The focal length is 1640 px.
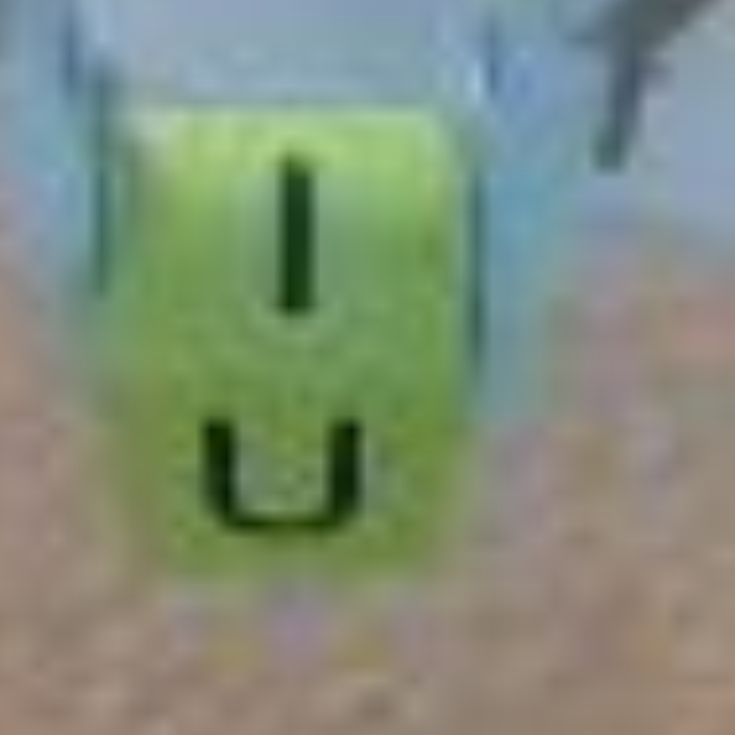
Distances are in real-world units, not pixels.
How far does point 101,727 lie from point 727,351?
110 mm

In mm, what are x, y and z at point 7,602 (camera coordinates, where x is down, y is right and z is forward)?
(33, -51, 232)

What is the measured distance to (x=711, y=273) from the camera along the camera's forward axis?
10.37 inches

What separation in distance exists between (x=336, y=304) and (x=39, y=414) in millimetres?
92

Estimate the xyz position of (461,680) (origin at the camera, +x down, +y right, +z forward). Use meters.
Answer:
(0.043, 0.013, 0.229)

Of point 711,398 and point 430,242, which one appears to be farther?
point 711,398

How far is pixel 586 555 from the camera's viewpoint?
0.782 ft

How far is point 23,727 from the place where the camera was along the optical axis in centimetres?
22.4

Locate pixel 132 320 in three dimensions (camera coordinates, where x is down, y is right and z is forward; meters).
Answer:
(-0.005, -0.024, 0.166)

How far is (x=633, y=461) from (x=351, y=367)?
9.1 cm

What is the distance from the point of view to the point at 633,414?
9.82 inches

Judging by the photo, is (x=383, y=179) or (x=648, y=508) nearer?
(x=383, y=179)

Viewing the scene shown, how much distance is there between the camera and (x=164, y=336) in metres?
0.166

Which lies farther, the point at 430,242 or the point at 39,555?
the point at 39,555

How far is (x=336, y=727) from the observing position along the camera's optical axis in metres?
0.226

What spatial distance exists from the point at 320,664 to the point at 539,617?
0.032m

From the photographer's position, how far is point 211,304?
0.168 metres

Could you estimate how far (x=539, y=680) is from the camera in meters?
0.230

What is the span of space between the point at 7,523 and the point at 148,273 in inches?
3.23

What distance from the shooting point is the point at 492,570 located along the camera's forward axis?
0.777 feet

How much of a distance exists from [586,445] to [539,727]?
44 millimetres
